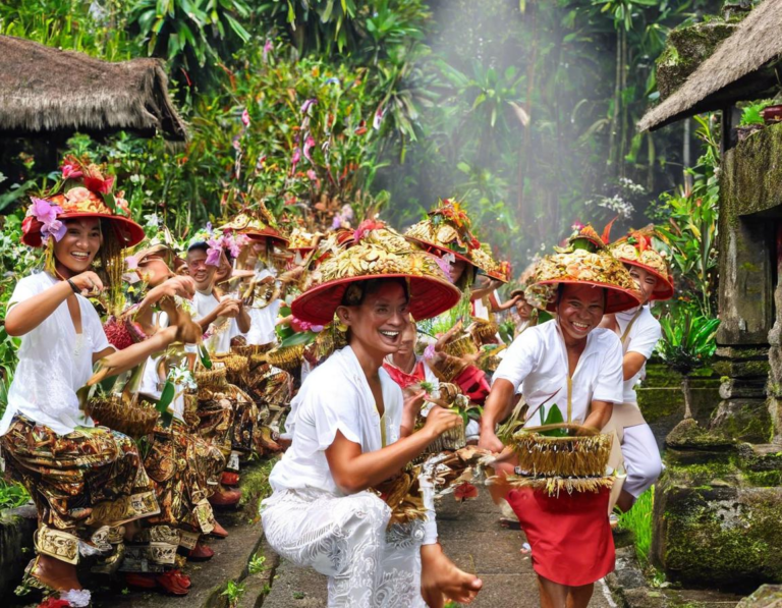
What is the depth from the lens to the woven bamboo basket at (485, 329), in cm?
872.7
